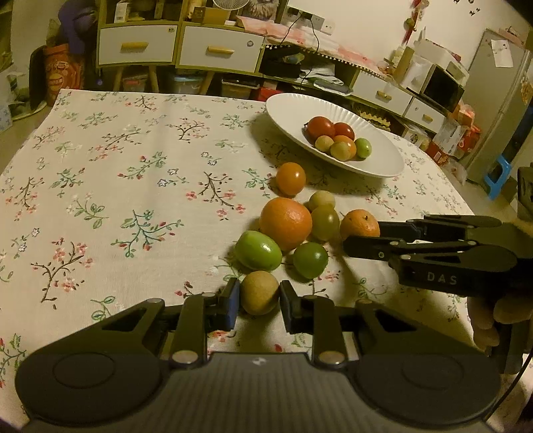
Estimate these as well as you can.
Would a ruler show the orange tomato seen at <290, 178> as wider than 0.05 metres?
no
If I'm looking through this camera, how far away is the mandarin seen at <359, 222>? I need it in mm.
approximately 194 millimetres
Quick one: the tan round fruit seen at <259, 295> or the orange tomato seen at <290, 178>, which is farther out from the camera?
the orange tomato
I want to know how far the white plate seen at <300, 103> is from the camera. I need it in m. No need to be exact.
approximately 0.35 metres
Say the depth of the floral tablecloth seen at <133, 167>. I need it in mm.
approximately 215 millimetres
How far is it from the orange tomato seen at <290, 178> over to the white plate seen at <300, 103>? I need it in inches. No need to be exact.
approximately 7 inches
